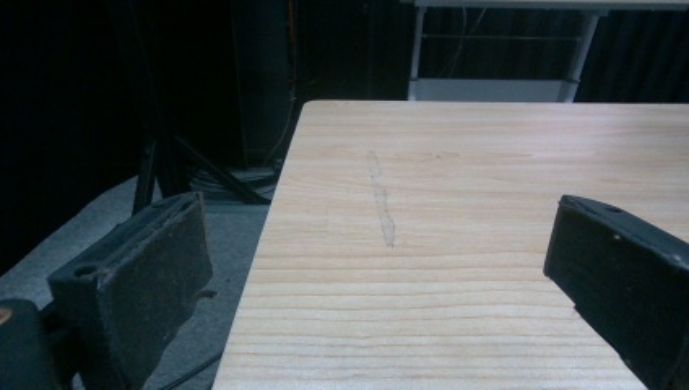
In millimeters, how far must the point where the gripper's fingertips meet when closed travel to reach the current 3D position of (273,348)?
85

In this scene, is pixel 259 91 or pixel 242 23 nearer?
pixel 242 23

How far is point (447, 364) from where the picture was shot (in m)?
0.15

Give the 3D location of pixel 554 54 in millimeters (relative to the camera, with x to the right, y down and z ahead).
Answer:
(1105, -742, 1841)

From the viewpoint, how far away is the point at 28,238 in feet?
3.32

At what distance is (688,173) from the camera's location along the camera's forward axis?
31.2 centimetres

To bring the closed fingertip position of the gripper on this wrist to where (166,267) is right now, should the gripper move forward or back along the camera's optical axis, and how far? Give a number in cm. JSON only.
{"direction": "back", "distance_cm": 3.8}

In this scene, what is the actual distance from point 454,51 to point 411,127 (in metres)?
1.63

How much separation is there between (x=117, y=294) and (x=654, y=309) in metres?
0.10

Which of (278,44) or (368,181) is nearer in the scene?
(368,181)

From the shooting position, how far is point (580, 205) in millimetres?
79

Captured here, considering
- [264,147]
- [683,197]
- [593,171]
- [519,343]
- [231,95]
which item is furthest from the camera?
[264,147]

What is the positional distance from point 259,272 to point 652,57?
2.37 meters

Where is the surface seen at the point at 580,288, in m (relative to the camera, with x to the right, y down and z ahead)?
(0.053, 0.021, 0.079)

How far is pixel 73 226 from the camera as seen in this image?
1.20 metres

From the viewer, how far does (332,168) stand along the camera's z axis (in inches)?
12.39

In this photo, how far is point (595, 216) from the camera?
2.92 inches

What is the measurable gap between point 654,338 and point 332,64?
1852 mm

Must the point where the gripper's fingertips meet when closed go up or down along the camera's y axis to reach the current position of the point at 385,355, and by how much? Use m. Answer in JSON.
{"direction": "down", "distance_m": 0.063}

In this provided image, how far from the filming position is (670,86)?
1842mm

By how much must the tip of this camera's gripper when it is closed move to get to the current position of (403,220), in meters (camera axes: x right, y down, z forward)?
(0.031, 0.010, 0.130)

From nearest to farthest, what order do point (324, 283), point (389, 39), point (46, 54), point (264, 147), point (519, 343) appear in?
point (519, 343) < point (324, 283) < point (46, 54) < point (264, 147) < point (389, 39)

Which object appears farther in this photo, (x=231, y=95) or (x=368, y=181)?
(x=231, y=95)

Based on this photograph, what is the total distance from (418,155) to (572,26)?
194.5 cm

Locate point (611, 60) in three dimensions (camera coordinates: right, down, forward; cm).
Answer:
(137.4, -69.2, 179.9)

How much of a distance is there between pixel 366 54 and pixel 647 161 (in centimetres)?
157.4

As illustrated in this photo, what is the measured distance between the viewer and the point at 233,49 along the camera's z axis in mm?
1274
